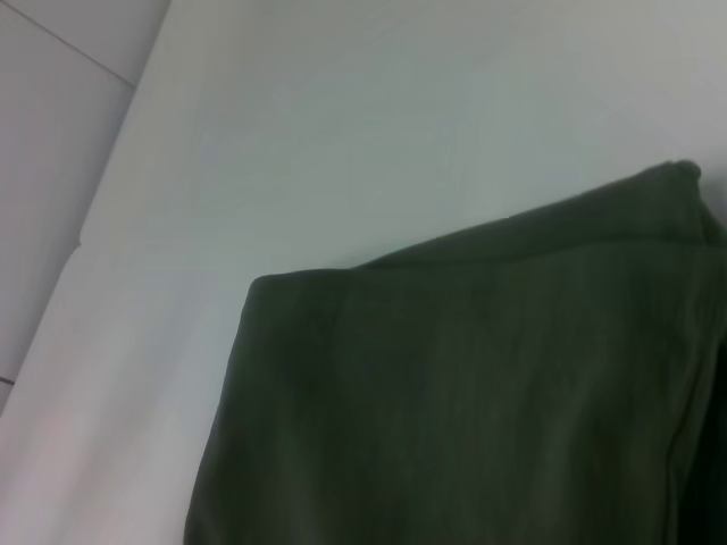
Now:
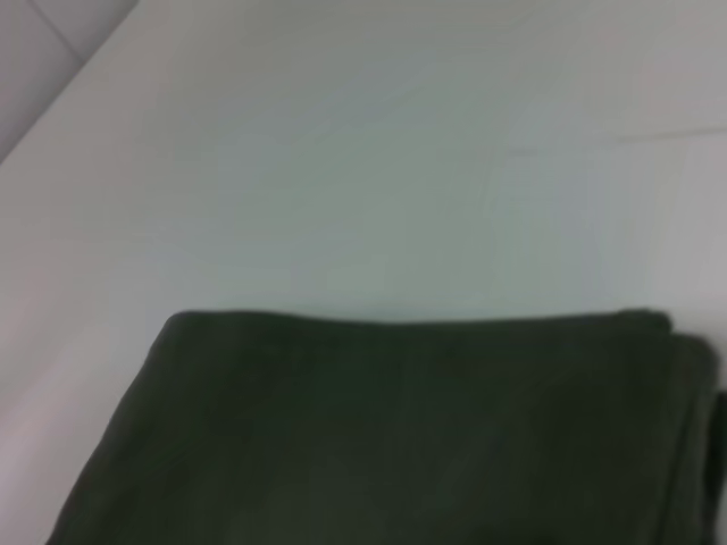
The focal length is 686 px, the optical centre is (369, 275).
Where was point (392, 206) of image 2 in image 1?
[426, 114]
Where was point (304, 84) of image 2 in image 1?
[324, 27]
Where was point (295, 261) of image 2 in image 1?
[353, 195]
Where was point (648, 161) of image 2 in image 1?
out of view
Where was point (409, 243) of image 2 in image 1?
[449, 143]
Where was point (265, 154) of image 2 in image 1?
[305, 107]
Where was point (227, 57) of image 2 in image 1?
[251, 27]
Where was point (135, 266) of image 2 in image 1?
[222, 244]
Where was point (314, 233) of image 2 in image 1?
[363, 163]
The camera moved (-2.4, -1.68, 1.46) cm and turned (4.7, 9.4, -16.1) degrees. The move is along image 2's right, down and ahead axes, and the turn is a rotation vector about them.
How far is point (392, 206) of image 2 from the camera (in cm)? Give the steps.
Match in image 1: (426, 114)
Lens distortion: small
Without the rotation = (426, 114) rotated by (-4.7, -9.4, 16.1) degrees = (348, 178)
Shift in x = 348 - 392 = -44 px
Pixels from centre = 348 - 369 = -21 px
Depth = (focal length · move right - pixels from centre · move ahead) / shift = (686 · (-2.4) - (-21) · 1.46) / (-44) = (-1646.4 - (-30.66)) / (-44) = -1615.74 / (-44) = 36.7 cm
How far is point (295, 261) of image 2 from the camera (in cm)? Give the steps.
Match in image 1: (353, 195)
Lens distortion: small
Without the rotation = (353, 195) rotated by (-4.7, -9.4, 16.1) degrees = (256, 233)
Shift in x = 256 - 295 = -39 px
Pixels from centre = 256 - 369 = -113 px
Depth = (focal length · move right - pixels from centre · move ahead) / shift = (686 · (-2.4) - (-113) · 1.46) / (-39) = (-1646.4 - (-164.98)) / (-39) = -1481.42 / (-39) = 38.0 cm
